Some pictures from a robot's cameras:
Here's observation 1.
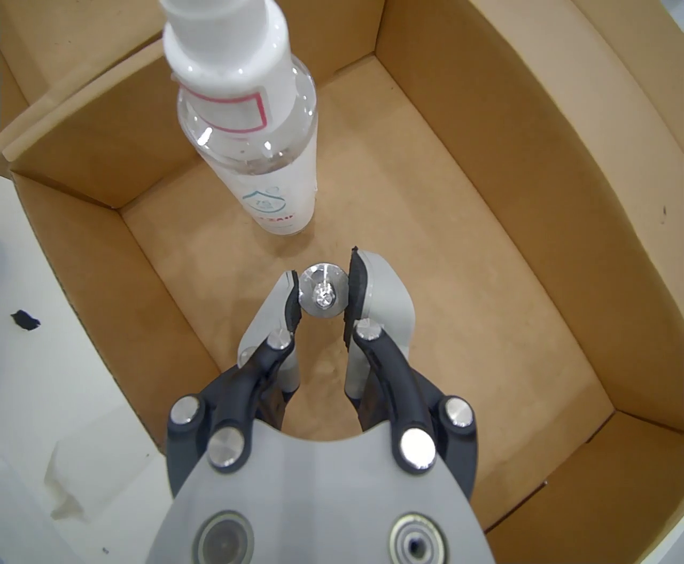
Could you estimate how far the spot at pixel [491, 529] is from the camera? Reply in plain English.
Looks like 6.0 inches.

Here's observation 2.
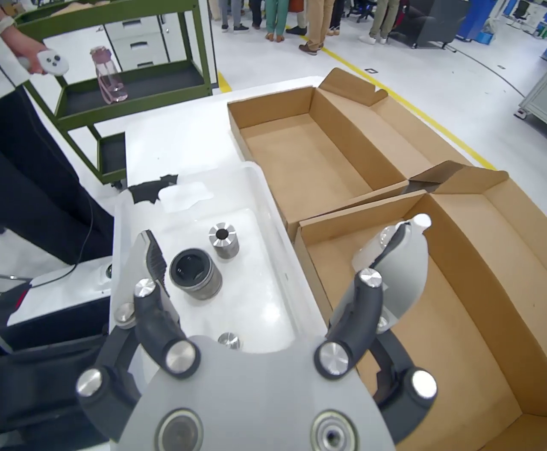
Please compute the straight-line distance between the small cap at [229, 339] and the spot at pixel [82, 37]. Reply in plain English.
That's roughly 180.9 inches.

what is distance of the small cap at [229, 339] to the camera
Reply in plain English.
That's 9.9 inches.

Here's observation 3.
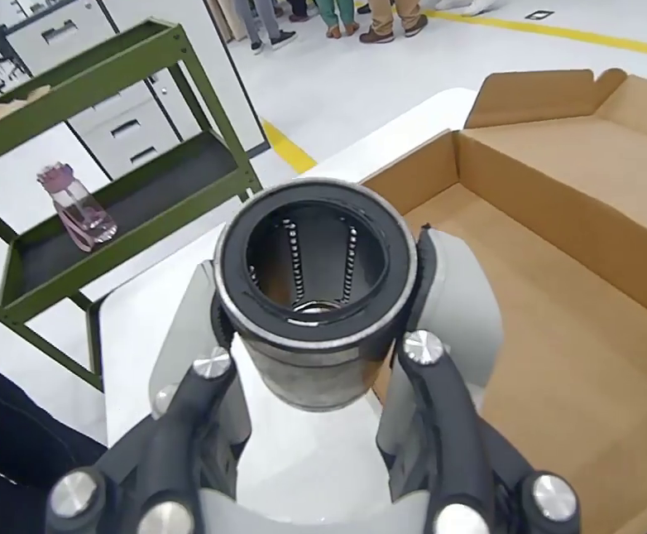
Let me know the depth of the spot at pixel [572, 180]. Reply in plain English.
Its depth is about 11.8 inches.

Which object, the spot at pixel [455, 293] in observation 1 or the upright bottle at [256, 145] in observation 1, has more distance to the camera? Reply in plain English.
That's the spot at pixel [455, 293] in observation 1.

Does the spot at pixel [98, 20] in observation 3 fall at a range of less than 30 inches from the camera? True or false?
false

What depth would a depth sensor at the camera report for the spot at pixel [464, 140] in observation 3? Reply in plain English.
15.2 inches or so.

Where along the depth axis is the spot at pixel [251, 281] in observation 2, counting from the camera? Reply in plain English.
Maybe 11.9 inches.

